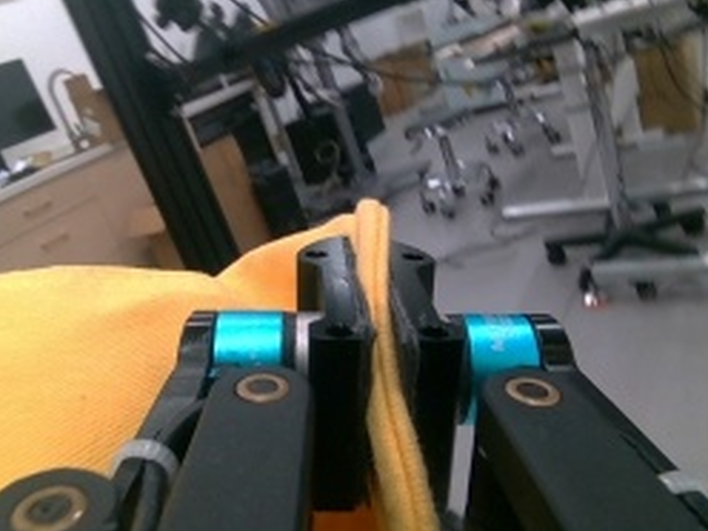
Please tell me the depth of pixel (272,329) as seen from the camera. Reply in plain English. Close to 0.08 m.
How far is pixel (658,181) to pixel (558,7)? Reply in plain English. Approximately 0.97 m.
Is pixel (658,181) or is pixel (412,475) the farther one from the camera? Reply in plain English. Probably pixel (658,181).
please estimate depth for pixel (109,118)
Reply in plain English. It's 2.86 m away.
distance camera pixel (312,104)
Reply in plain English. 3.58 m from the camera.
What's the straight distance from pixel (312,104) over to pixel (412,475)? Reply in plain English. Close to 3.64 m.
